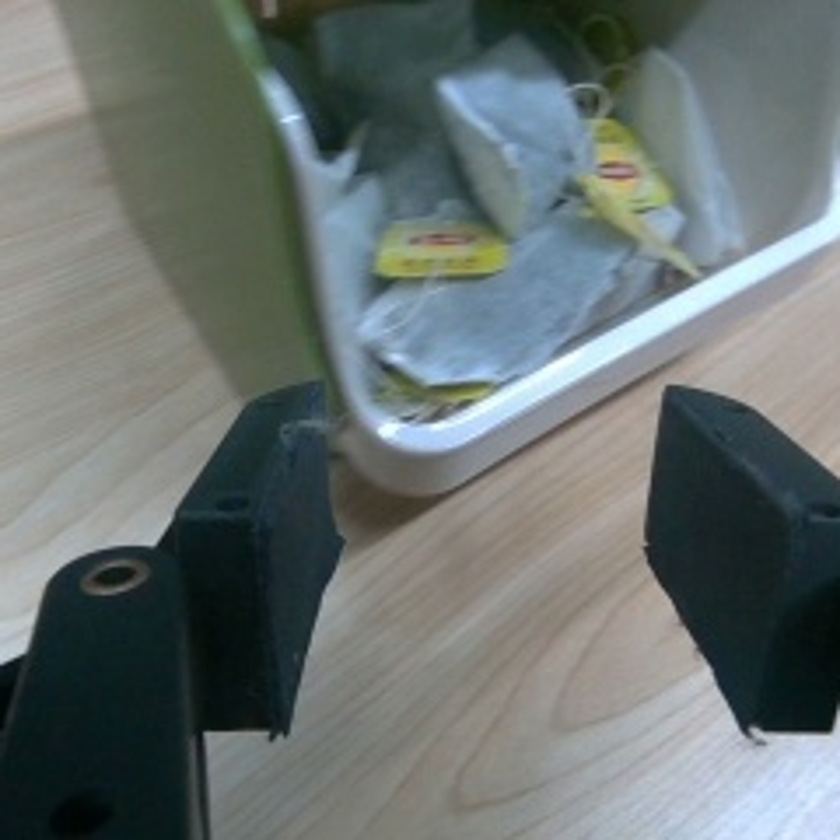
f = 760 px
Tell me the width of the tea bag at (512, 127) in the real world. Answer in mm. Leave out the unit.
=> 27
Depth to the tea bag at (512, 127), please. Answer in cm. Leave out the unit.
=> 16.2
